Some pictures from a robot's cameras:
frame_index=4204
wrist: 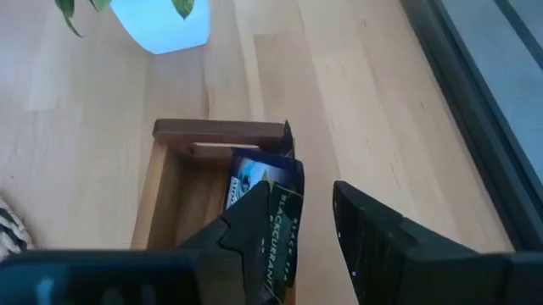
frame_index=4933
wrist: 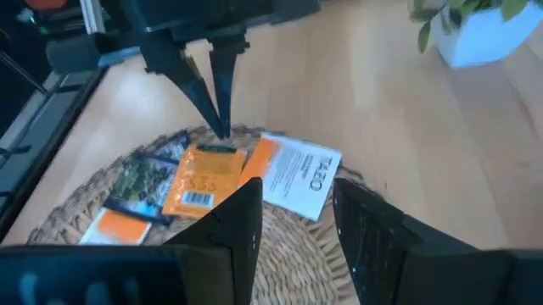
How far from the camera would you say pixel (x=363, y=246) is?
approximately 0.081 m
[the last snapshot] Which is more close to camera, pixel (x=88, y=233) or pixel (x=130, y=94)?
pixel (x=88, y=233)
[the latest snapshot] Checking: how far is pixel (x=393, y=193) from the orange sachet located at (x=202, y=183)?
approximately 0.169 m
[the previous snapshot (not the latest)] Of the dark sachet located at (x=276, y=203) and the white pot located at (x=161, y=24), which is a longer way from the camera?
the white pot
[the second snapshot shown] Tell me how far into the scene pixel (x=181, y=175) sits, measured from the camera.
approximately 0.269 m
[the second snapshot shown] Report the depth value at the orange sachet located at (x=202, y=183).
approximately 0.261 m
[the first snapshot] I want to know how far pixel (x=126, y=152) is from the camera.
approximately 0.201 m
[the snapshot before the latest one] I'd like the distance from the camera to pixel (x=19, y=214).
approximately 0.181 m
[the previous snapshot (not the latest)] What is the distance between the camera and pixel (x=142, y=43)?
approximately 0.220 m
